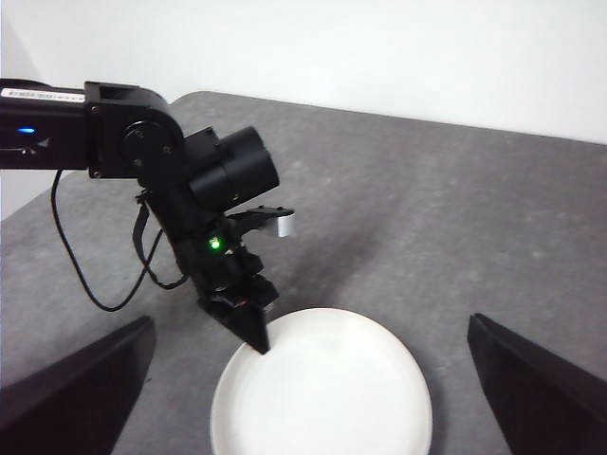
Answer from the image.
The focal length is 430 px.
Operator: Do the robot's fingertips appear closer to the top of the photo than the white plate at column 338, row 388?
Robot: Yes.
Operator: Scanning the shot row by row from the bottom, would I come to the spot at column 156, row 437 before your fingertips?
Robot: Yes.
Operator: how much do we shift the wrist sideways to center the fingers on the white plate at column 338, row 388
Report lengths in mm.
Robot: 28 mm to the right or so.
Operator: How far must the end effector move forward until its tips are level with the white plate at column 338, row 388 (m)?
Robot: 0.251 m more.
